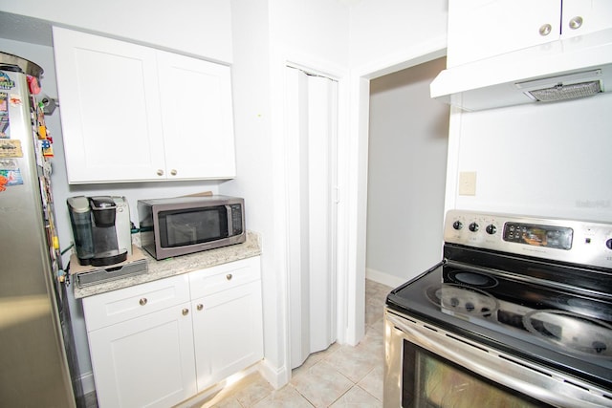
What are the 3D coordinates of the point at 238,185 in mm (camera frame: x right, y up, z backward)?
(-477, 129, -1907)

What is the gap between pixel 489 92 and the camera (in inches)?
40.7

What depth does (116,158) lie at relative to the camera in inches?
57.8

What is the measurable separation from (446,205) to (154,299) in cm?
162

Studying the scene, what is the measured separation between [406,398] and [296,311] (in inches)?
36.0

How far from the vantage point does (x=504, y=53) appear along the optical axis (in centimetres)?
97

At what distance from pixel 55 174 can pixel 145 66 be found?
808 millimetres

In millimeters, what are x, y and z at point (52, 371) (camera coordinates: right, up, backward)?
(-1005, -662, -1065)

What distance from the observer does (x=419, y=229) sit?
2.85m

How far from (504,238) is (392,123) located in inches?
81.3

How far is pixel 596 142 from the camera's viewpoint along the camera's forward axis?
1.05m

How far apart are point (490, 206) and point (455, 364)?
0.81 m

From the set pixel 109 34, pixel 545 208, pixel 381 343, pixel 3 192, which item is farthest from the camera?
pixel 381 343

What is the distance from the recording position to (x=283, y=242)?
5.39 ft

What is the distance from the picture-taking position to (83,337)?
5.46ft

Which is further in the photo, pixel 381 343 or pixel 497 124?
pixel 381 343

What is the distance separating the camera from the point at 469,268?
1.29m

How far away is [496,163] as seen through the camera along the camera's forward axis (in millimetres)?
1304

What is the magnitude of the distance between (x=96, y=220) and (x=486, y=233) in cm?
185

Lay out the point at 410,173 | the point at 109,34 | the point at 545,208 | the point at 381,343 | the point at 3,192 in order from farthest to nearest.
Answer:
the point at 410,173
the point at 381,343
the point at 109,34
the point at 545,208
the point at 3,192

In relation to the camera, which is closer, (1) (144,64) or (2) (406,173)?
(1) (144,64)

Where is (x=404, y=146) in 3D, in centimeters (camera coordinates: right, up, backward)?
(107, 62, -290)

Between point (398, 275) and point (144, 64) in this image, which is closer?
point (144, 64)
